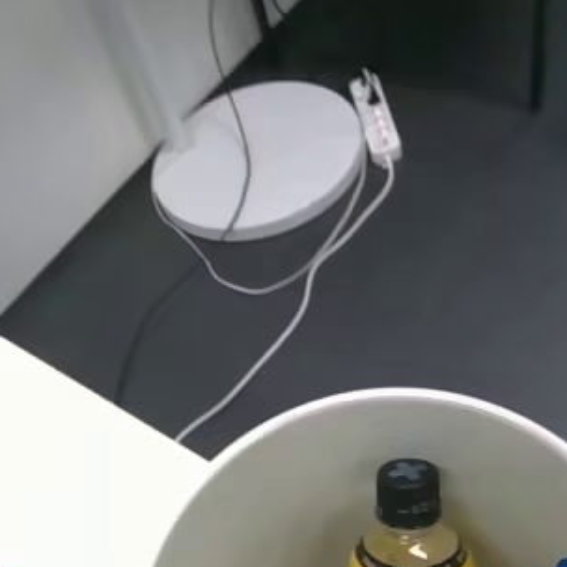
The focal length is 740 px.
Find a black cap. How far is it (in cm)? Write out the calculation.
Pixel: (403, 493)
Endpoints: (409, 457), (409, 528)
Size in the image = 528 - 457 = 71 px
Actual size ≈ 3.4 cm
Distance = focal length · actual size / size in the image = 740 · 3.4 / 71 = 35.4 cm
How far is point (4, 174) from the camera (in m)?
1.663
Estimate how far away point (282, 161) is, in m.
1.827
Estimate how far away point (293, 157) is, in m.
1.821
